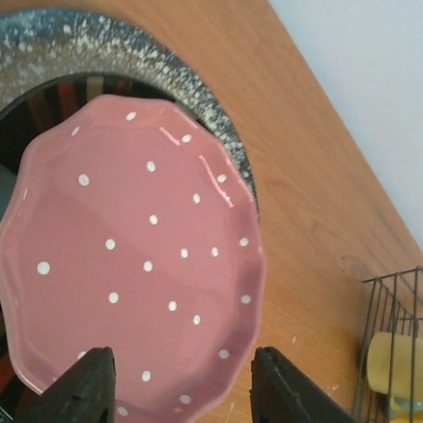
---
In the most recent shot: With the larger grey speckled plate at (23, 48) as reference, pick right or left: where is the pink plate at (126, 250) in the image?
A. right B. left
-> A
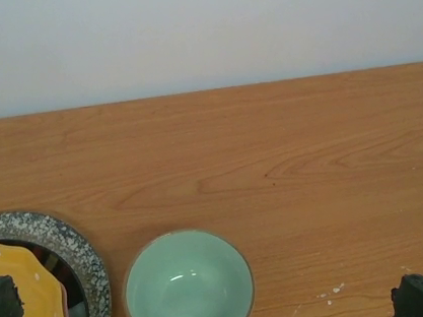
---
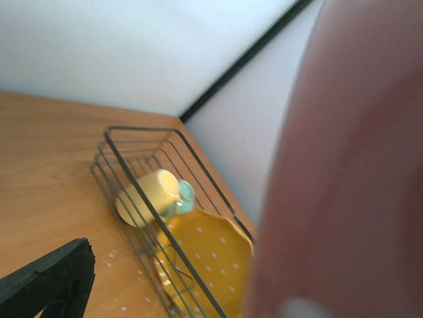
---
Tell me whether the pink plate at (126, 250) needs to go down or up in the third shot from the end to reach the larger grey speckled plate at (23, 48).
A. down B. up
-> B
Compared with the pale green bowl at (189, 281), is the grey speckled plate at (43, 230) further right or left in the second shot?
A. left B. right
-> A
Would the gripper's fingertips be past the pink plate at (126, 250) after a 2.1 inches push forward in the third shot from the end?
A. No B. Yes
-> A
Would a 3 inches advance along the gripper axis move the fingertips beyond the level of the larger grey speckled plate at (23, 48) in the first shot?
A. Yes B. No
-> B
